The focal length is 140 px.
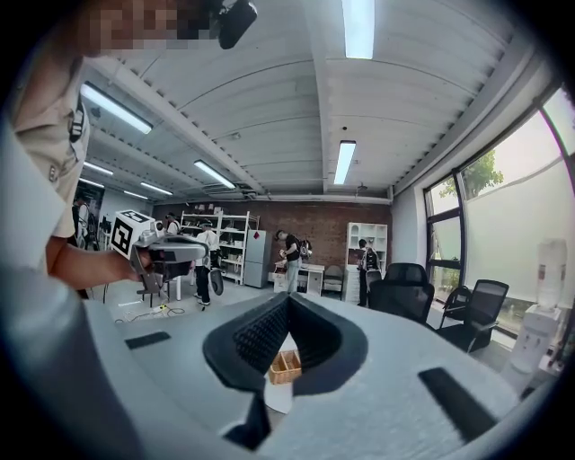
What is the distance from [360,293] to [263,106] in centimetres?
362.4

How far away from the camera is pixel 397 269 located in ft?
2.844

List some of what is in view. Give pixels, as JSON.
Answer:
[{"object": "box", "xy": [287, 365]}]

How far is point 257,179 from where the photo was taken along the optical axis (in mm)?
3619

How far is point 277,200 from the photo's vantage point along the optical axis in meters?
4.014

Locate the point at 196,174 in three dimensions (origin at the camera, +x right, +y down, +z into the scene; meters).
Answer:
(-2.672, -1.502, 3.353)

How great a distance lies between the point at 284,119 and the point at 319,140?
659mm

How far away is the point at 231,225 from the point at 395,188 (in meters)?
4.924

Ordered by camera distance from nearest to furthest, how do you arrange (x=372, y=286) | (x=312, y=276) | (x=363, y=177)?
1. (x=372, y=286)
2. (x=363, y=177)
3. (x=312, y=276)

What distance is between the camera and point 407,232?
2.474 meters

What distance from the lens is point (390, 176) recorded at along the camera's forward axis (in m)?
2.539

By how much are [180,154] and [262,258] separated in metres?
3.169

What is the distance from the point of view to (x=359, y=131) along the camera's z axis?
157.9 cm

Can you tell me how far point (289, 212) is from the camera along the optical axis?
4.013 meters

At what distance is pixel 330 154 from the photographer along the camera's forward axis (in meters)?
2.225

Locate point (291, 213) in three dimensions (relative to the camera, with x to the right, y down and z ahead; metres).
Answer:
(0.089, -0.391, 3.995)

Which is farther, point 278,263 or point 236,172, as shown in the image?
point 278,263

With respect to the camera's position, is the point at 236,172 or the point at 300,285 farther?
the point at 300,285
